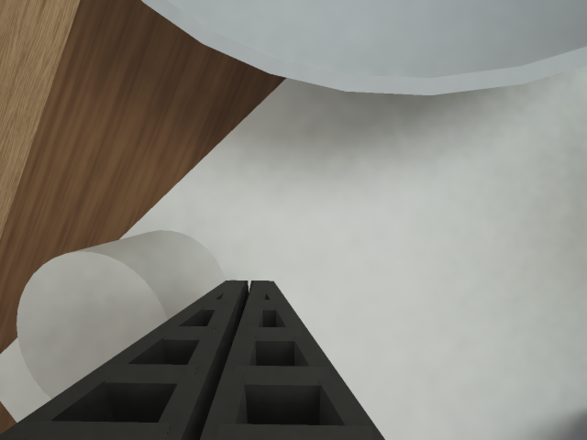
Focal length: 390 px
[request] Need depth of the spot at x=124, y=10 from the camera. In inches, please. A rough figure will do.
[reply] ~5 inches
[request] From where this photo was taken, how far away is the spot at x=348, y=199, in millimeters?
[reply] ~129 millimeters
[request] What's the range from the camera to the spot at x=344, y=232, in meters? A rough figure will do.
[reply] ~0.13 meters
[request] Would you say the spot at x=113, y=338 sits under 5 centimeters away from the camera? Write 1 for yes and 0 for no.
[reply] 0
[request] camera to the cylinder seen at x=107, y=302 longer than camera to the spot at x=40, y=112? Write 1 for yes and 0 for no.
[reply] 0
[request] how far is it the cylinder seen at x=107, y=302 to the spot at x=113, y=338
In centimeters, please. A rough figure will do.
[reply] ~1 centimeter
